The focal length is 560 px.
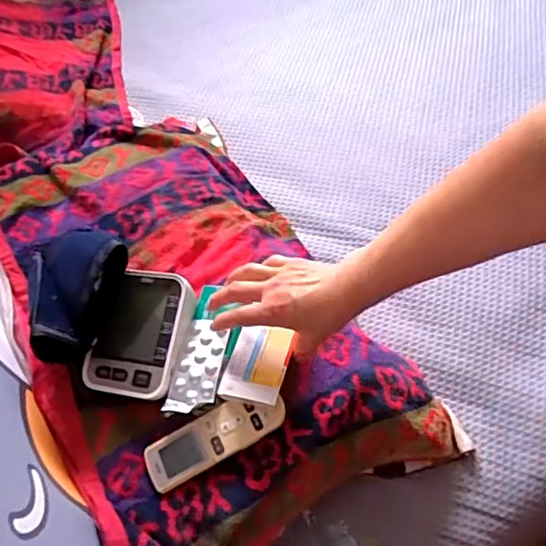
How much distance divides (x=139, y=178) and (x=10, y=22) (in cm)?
62.5

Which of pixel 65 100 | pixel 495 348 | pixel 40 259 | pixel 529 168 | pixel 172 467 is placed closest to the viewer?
pixel 529 168

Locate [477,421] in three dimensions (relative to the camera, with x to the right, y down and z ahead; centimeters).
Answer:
(26.4, 19.0, 73.3)

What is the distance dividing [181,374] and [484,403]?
401 millimetres

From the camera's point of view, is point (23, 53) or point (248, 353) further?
point (23, 53)

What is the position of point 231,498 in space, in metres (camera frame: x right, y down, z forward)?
(-0.043, 0.232, 0.584)

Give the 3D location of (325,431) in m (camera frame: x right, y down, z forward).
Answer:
(0.056, 0.169, 0.607)

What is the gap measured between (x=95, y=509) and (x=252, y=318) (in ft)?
0.825

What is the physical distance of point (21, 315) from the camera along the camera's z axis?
0.715m

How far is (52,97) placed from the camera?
105.6 centimetres

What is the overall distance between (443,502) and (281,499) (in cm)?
21.7

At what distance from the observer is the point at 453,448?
2.244 feet

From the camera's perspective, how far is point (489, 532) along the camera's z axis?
67.5 centimetres

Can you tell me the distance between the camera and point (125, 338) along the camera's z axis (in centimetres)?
68.2

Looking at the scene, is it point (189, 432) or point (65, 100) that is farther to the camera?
point (65, 100)

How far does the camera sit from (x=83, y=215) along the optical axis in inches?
31.14

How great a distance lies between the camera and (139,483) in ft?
1.972

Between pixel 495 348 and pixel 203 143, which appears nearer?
pixel 495 348

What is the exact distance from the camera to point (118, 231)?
779 mm

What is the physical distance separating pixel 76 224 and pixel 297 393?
397 mm

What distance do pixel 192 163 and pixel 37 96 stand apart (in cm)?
42.3

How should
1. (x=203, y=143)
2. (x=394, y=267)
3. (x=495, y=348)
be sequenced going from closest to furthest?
(x=394, y=267)
(x=495, y=348)
(x=203, y=143)

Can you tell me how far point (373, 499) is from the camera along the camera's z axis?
685mm
